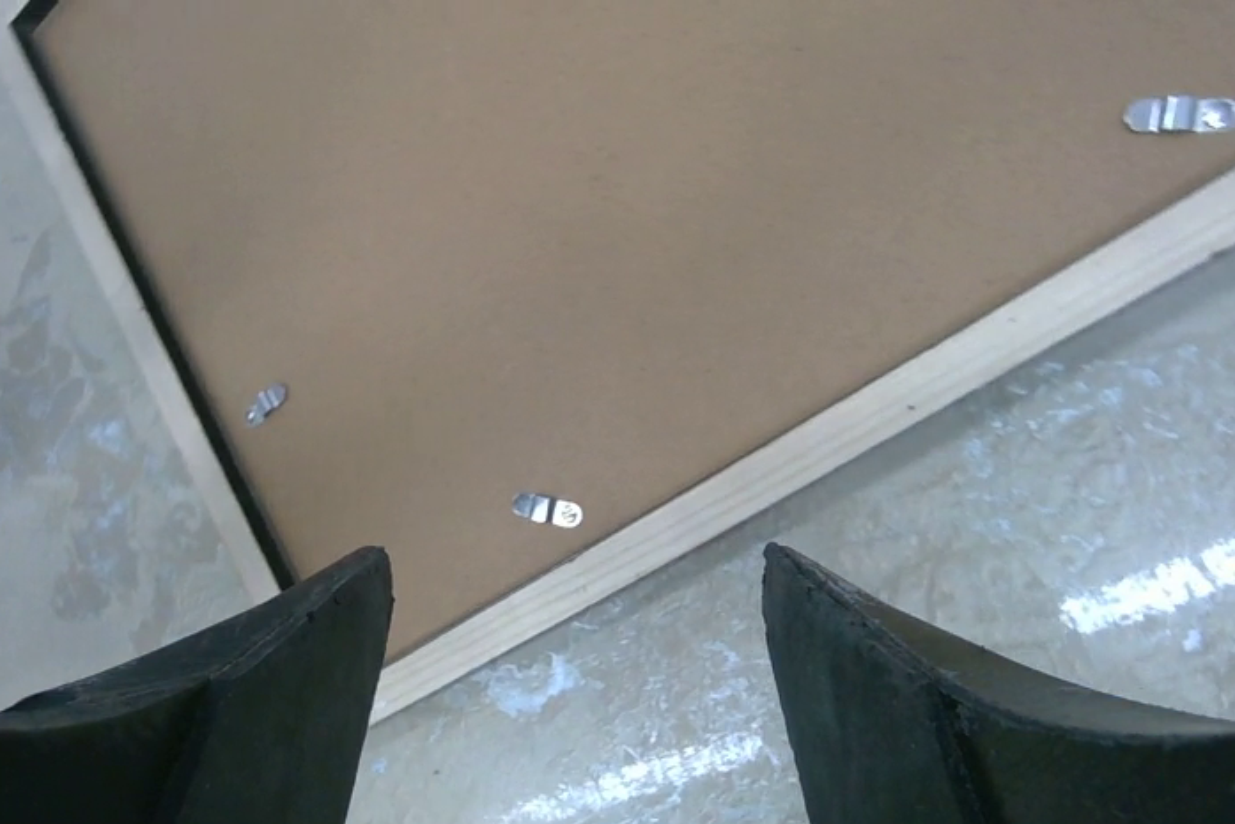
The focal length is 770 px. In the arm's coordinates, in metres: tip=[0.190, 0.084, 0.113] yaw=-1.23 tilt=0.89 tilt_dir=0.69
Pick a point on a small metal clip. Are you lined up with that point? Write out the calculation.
Small metal clip: pixel (1180, 114)
Where the gripper would land, going straight down: (687, 526)
Error right in the picture: about 0.121 m
Error up in the picture: about 0.105 m
Picture right, in the arm's axes = (cos(yaw), sin(yaw)) = (cos(-1.23), sin(-1.23)) = (0.334, -0.942)
Picture up, in the arm's axes = (-sin(yaw), cos(yaw)) = (0.942, 0.334)
Move = error right * picture right + error up * picture up = 0.121 * (0.334, -0.942) + 0.105 * (0.942, 0.334) = (0.139, -0.079) m
New position = tip + move = (0.190, 0.084) + (0.139, -0.079) = (0.329, 0.005) m
Distance to move = sqrt(0.139^2 + (-0.079)^2) = 0.160 m
Lined up (within 0.02 m)? 0.160 >= 0.02, so no
